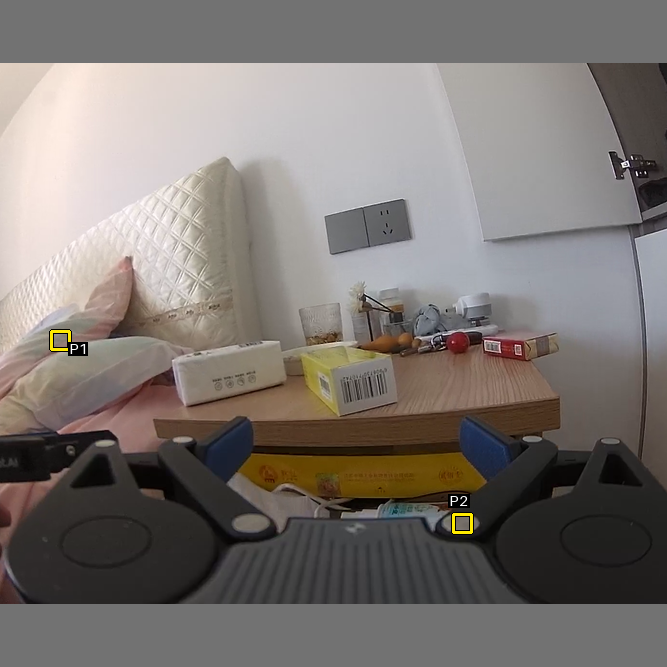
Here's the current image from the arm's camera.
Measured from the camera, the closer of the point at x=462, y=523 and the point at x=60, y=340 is the point at x=462, y=523.
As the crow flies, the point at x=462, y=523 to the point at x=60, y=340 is 74.1cm.
